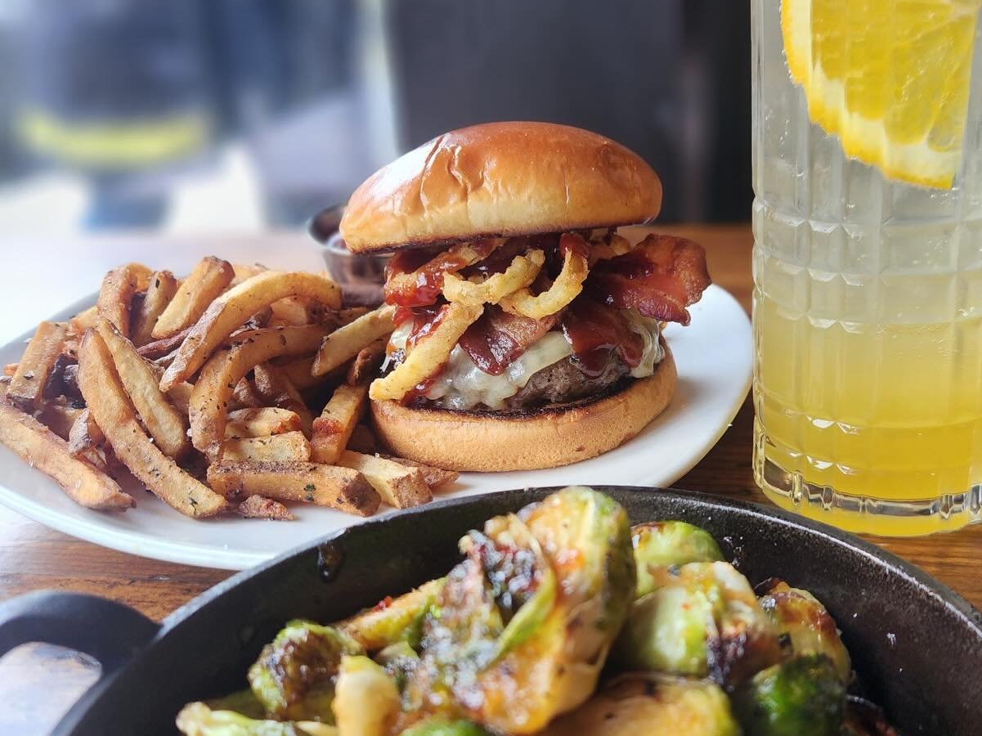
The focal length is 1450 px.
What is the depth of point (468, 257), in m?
0.467
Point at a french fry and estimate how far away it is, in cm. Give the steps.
Position in the image: (134, 436)
Edge pixels: (78, 351), (196, 515)
Size in pixels = sqrt((196 - 78)^2 + (515 - 351)^2) = 202 px
Physical size ≈ 6.1 cm
Depth = focal length * physical size / size in pixels = 1450 * 6.1 / 202 = 43.8 cm
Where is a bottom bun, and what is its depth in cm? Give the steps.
Position in the image: (524, 432)
Edge pixels: (389, 446), (669, 402)
Size in pixels = sqrt((669 - 389)^2 + (446 - 402)^2) = 283 px
Physical size ≈ 9.0 cm
Depth = focal length * physical size / size in pixels = 1450 * 9.0 / 283 = 46.1 cm
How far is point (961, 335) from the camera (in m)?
0.412
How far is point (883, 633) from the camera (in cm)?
28.9
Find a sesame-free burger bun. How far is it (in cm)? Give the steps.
Position in the image: (502, 187)
Edge pixels: (349, 205), (652, 169)
Size in pixels = sqrt((652 - 349)^2 + (205 - 169)^2) = 305 px
Physical size ≈ 9.7 cm
Depth = focal length * physical size / size in pixels = 1450 * 9.7 / 305 = 46.1 cm
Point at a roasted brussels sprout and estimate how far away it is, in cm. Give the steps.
Position in the image: (533, 611)
Edge pixels: (471, 714), (603, 496)
Size in pixels = sqrt((603 - 471)^2 + (714 - 496)^2) = 255 px
Physical size ≈ 4.6 cm
Depth = focal length * physical size / size in pixels = 1450 * 4.6 / 255 = 26.2 cm
